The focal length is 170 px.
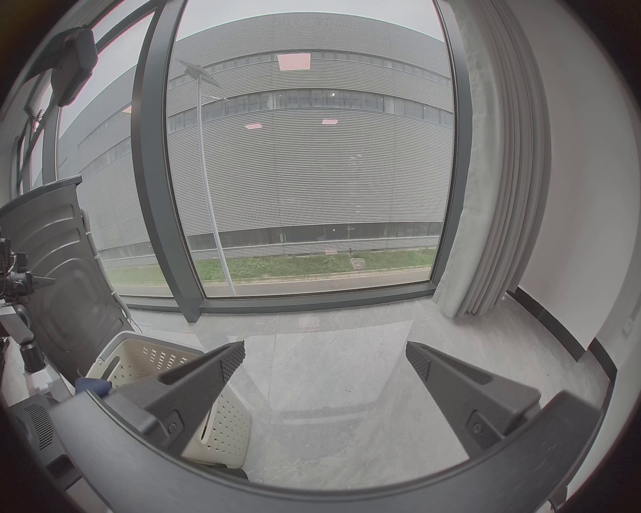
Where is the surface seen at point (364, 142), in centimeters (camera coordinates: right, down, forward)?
(19.2, -50.0, 66.8)

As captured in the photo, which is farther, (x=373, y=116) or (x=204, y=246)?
(x=204, y=246)

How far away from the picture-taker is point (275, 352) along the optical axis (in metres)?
0.681

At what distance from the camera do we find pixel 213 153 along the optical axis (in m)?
0.616

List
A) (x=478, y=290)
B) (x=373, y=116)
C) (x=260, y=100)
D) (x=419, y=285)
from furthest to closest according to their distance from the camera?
(x=419, y=285), (x=478, y=290), (x=373, y=116), (x=260, y=100)

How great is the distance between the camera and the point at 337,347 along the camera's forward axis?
0.707m

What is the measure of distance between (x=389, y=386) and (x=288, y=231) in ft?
2.543

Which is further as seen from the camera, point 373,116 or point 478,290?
point 478,290

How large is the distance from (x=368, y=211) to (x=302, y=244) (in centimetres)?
35.8

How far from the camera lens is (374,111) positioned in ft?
1.995

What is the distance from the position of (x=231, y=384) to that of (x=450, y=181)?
139.7cm

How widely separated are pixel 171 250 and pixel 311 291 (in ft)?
2.481

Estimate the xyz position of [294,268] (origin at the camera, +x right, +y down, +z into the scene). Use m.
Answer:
(-0.136, 0.061, 0.900)

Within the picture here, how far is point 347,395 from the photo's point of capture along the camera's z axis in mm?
509

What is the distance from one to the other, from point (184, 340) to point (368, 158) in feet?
4.092

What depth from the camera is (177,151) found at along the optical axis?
22.78 inches

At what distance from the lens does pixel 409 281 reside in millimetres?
1022

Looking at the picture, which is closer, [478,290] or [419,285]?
[478,290]

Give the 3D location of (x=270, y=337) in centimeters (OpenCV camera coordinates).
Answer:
(-23.5, 38.1, 75.6)

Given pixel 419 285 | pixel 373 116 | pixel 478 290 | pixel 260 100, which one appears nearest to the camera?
pixel 260 100

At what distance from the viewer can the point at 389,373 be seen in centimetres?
57.1

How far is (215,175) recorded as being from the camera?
2.162ft

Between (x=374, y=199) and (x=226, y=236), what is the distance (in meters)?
0.739
